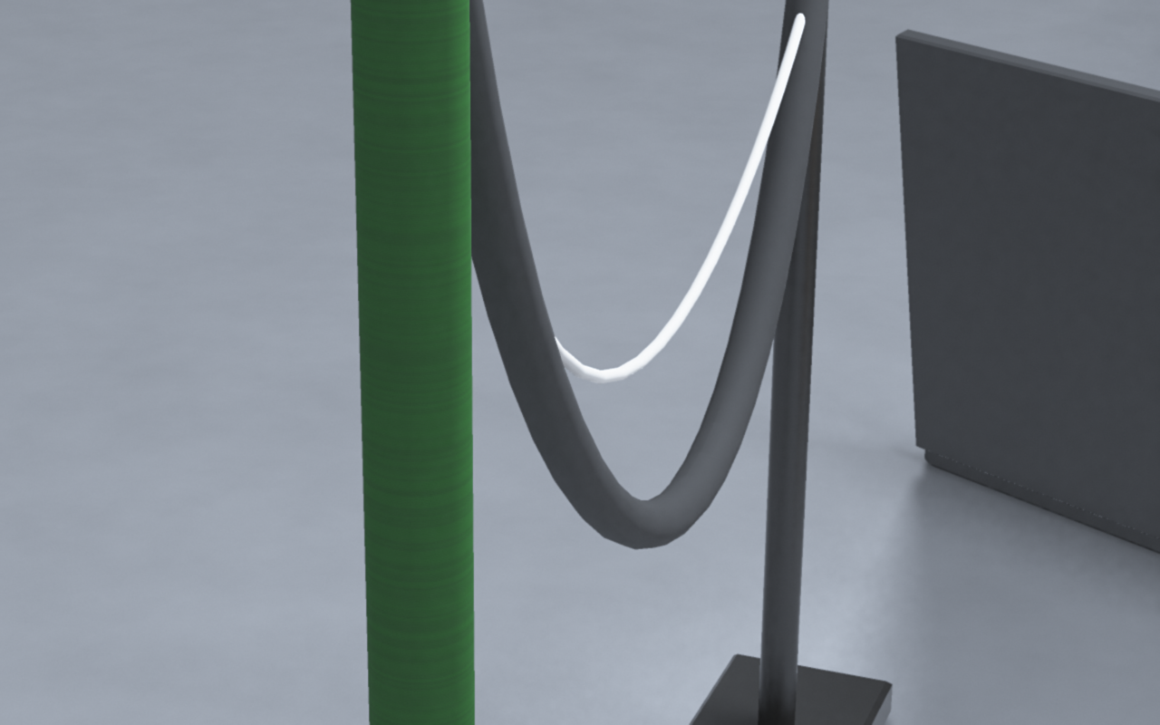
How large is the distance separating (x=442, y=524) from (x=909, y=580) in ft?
1.726

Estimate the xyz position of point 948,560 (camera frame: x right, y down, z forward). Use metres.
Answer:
(0.152, 0.082, 1.049)

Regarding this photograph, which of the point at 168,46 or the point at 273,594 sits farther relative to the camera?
the point at 168,46

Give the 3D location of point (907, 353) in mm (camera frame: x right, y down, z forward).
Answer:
(162, -4, 1258)

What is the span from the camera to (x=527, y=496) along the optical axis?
1102 mm

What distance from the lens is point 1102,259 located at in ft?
3.313

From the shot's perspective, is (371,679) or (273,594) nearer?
(371,679)

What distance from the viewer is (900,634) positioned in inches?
38.94

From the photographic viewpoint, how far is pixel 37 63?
172.9 cm

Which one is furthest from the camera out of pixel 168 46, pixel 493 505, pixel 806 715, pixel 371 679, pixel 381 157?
pixel 168 46

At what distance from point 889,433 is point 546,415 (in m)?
0.581

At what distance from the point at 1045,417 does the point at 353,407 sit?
32.5 cm

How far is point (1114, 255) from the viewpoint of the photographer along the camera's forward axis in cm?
100.4

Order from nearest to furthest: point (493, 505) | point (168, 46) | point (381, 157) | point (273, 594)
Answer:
point (381, 157), point (273, 594), point (493, 505), point (168, 46)

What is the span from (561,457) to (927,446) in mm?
531

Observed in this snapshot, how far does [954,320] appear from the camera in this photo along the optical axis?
1.084 metres

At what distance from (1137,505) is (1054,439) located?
0.147ft

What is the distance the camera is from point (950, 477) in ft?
3.688

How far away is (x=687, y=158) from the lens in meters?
1.548

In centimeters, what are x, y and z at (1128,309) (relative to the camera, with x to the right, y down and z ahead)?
(21.8, -2.1, 101.1)

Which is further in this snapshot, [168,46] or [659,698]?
[168,46]

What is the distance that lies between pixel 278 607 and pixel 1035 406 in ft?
1.072

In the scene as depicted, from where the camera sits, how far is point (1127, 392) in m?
1.029
